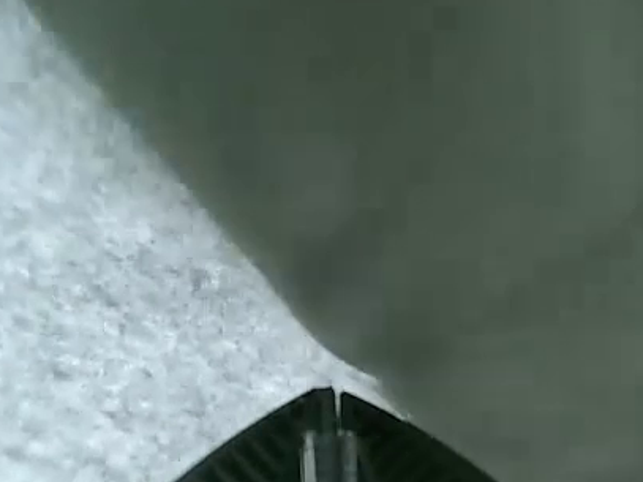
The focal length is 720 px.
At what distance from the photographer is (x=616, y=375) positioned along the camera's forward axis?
15.0 cm

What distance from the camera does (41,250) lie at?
14.1 cm

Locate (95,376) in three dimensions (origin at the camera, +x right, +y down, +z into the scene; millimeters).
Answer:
(-48, 29, 156)

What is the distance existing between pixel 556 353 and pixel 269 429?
0.07 m

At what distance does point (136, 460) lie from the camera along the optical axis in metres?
0.17

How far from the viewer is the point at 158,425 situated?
0.16m

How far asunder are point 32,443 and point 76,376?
0.84 inches

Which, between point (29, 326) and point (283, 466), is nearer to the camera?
point (283, 466)

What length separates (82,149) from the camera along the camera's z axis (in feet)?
0.43

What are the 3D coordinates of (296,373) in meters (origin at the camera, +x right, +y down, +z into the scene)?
(-0.005, 0.029, 0.155)

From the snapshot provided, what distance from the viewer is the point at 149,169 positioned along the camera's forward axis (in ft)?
0.44

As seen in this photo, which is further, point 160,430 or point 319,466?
point 160,430

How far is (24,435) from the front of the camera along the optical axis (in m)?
0.17

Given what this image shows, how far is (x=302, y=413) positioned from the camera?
124mm

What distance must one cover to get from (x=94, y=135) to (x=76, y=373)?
0.179 ft

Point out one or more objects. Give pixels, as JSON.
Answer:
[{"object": "shirt", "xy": [541, 143]}]

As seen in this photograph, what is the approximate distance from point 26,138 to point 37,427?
0.07 m
